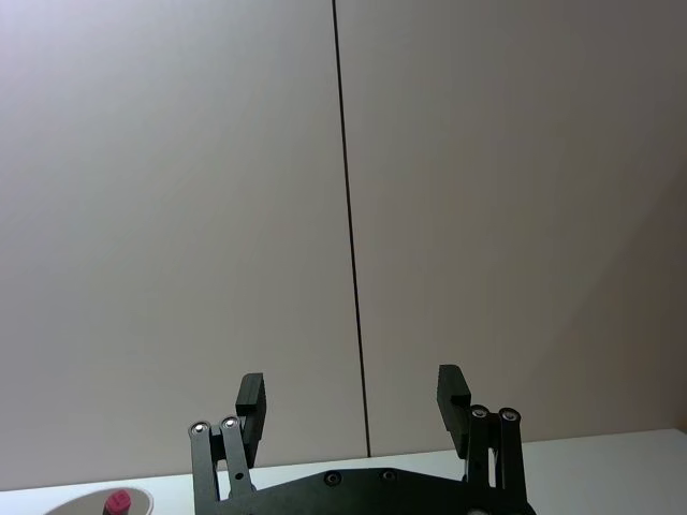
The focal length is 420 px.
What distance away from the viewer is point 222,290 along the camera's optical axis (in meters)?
0.541

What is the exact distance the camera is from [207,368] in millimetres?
552

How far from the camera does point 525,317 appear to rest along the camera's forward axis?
541 mm

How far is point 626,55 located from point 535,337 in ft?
1.170

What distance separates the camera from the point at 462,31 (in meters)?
0.499

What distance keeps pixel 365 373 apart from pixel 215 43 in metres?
0.453

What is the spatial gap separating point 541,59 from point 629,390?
17.18 inches

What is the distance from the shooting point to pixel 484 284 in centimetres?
53.7

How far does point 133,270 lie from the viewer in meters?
0.538

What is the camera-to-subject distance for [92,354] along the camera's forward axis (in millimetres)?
548

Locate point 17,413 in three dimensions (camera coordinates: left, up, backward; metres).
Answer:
(0.428, -0.206, -0.554)

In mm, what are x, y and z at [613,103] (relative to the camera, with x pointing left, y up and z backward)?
(-327, 186, -503)

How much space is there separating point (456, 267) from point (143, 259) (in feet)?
1.307

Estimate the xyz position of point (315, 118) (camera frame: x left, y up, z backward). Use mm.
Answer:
(32, 171, -517)

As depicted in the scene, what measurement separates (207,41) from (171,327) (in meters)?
0.360

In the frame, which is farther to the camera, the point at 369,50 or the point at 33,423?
the point at 33,423

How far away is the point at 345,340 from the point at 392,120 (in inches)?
11.14

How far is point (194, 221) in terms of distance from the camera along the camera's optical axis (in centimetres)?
53.2

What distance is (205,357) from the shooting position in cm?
55.1

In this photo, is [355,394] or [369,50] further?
[355,394]
